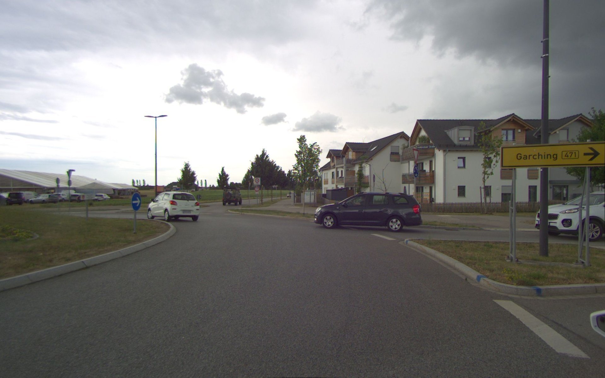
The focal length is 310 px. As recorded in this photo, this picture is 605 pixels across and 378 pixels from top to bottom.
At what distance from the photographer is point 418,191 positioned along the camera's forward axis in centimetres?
3445

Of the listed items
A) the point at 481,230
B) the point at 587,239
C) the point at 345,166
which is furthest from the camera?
the point at 345,166

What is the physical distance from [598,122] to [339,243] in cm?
1978

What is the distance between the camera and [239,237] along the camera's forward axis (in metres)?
9.77

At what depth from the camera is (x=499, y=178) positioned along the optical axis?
106 ft

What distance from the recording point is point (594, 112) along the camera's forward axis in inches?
737

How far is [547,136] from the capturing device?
106 ft

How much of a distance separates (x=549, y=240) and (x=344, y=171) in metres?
40.0

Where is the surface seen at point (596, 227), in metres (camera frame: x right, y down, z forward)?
(9.69, 1.15, 10.31)

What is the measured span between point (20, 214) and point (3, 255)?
5.77m

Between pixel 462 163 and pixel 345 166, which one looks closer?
pixel 462 163

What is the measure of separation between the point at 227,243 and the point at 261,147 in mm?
31921

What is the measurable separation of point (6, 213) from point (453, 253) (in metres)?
13.3

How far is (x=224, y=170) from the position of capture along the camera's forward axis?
194 ft

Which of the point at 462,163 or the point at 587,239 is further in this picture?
the point at 462,163

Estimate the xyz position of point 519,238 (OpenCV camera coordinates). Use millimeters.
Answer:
(7022, 1477, 10153)

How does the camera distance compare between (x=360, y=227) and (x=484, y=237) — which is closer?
(x=484, y=237)

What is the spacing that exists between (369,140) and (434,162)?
71.5 ft

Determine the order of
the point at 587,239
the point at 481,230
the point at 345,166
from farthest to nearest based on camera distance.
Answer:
the point at 345,166, the point at 481,230, the point at 587,239

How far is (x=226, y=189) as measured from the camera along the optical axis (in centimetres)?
3826

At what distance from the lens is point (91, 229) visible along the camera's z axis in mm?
9740

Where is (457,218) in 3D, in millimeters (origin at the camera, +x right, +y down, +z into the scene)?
(9257, 1568, 18800)

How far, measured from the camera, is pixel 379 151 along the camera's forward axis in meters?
44.7
